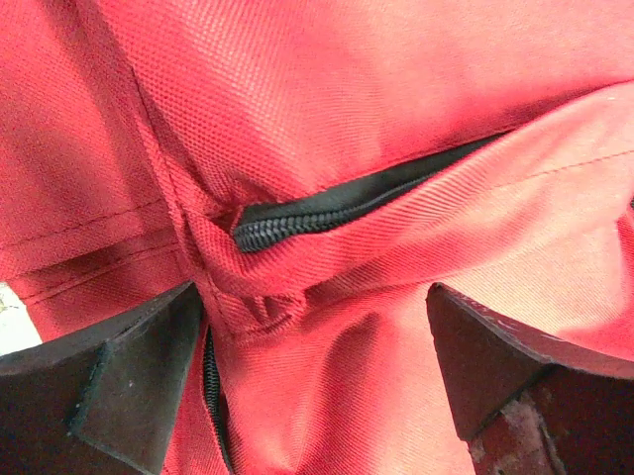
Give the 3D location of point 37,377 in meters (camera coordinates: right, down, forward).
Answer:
(-0.046, 0.023, 0.063)

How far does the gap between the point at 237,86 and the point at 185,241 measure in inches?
1.88

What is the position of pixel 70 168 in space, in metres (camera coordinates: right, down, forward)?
(-0.080, -0.023, 0.123)

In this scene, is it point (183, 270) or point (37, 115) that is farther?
point (183, 270)

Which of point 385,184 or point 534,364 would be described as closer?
point 534,364

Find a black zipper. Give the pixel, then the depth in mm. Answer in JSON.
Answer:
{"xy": [327, 213], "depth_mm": 124}

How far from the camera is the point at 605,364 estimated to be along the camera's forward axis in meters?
0.074

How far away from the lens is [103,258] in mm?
136

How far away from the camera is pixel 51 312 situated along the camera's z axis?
130 mm

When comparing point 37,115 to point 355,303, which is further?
point 355,303

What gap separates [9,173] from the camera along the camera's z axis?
11.6 cm

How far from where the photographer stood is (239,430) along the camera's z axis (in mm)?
145

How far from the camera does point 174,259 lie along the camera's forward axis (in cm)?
14.6

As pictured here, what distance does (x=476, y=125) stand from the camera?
15.9 centimetres

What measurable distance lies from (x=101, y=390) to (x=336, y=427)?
0.108m

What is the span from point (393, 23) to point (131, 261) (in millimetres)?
130

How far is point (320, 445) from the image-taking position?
162mm

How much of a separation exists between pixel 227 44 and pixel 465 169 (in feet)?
0.271
